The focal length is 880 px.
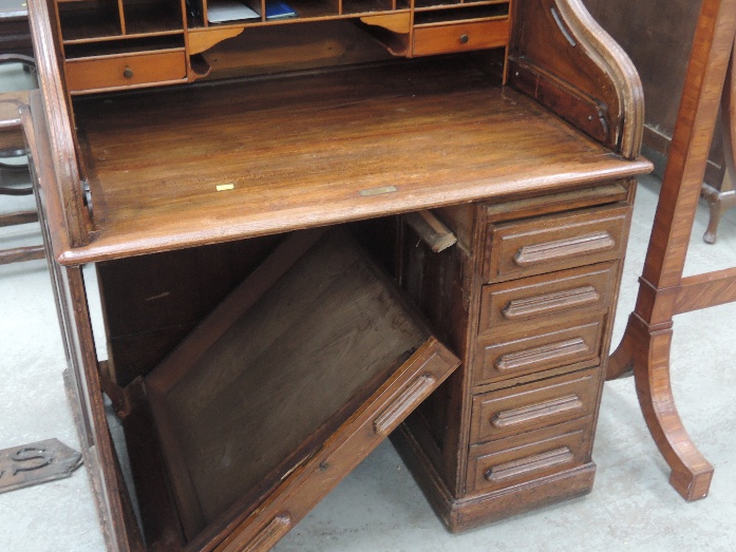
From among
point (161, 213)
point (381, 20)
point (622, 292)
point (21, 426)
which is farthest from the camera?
point (622, 292)

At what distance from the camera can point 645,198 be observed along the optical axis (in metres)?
3.72

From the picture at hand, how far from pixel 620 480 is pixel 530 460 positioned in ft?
1.05

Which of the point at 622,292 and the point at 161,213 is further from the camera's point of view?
the point at 622,292

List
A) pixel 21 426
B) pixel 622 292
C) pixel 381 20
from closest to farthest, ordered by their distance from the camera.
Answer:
pixel 381 20, pixel 21 426, pixel 622 292

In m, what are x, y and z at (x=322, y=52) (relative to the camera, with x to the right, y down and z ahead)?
(-0.11, -0.57, 2.20)

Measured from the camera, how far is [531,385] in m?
1.99

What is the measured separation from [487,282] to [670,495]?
84cm

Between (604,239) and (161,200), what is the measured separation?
0.91 meters

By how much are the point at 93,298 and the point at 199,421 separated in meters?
0.94

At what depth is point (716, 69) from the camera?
1864 mm

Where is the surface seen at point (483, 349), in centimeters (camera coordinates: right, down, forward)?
(25, 16, 189)

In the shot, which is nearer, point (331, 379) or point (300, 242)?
point (331, 379)

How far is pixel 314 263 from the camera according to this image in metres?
2.36

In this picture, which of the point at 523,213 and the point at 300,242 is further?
the point at 300,242

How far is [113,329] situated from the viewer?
2.42 meters

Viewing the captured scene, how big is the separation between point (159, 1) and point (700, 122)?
122 centimetres

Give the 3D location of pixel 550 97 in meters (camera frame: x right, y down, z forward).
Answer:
(0.41, -0.40, 1.98)

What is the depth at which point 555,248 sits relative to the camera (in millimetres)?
1807

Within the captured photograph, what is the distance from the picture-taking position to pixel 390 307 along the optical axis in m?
2.05

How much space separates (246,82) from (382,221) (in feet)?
1.63

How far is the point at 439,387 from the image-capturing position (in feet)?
6.86

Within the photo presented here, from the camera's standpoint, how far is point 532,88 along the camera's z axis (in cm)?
204
